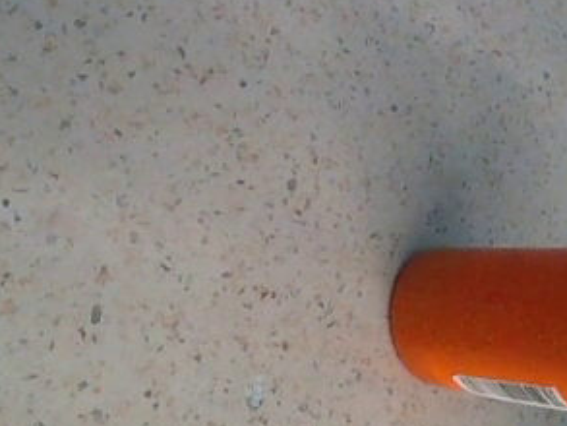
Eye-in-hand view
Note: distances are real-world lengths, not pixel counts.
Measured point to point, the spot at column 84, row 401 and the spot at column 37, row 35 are 4.1in apart.
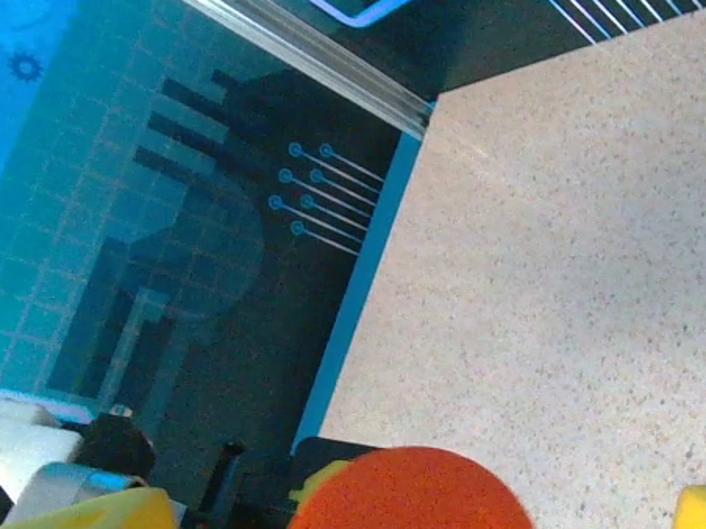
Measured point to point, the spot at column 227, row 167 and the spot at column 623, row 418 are 21.4in apart.
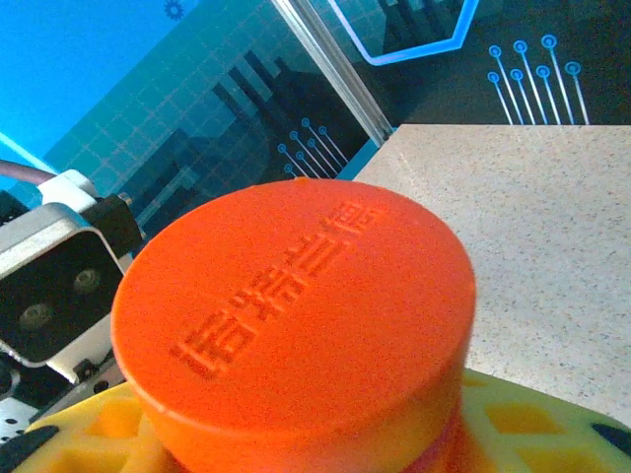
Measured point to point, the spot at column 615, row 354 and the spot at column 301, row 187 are 14.7in apart.
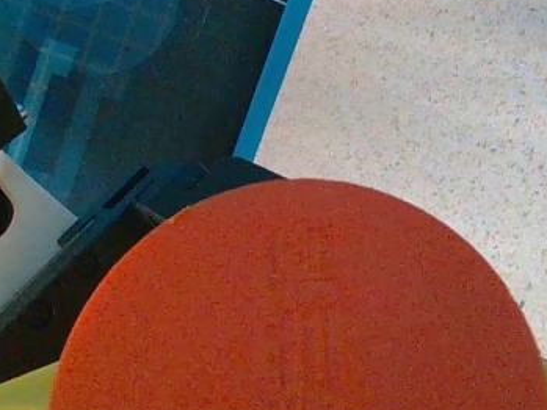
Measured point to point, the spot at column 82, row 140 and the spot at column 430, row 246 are 26.2in apart.
